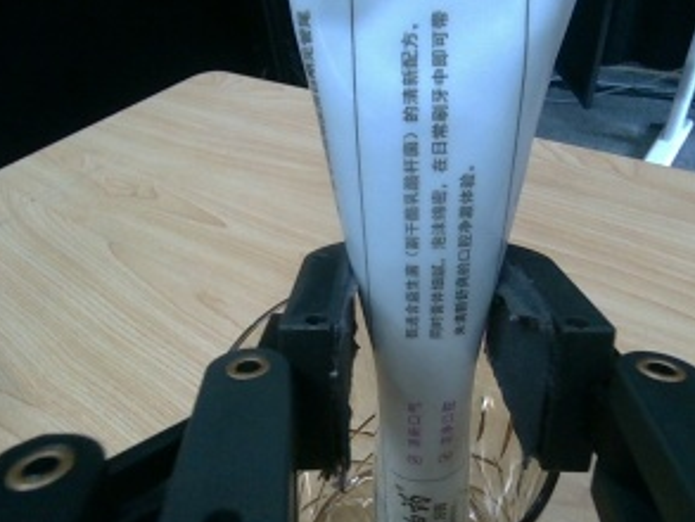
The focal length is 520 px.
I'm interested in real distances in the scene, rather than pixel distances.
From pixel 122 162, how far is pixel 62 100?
2.269 ft

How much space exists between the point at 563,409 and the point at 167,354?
0.743 feet

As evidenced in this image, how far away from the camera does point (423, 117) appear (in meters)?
0.069

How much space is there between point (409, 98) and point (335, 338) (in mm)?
34

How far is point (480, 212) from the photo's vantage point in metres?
0.076

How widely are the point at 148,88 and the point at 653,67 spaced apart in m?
1.735

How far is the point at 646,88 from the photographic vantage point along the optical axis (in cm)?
174.3

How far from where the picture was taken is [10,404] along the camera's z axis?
25.2 centimetres

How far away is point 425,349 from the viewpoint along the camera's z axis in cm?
8.5

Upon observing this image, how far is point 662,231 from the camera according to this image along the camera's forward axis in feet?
0.955

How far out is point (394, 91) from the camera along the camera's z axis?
0.225 feet

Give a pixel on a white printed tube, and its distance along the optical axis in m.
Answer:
(428, 157), 0.072 m

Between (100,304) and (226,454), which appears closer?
(226,454)

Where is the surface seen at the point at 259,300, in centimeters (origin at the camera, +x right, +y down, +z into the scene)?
(-4.8, 2.2, 28.7)

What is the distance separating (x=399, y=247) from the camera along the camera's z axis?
0.079 m

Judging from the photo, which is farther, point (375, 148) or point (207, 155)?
point (207, 155)

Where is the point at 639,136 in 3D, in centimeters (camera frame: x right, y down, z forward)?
(90.5, -38.6, 155.0)

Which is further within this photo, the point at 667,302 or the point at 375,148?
the point at 667,302
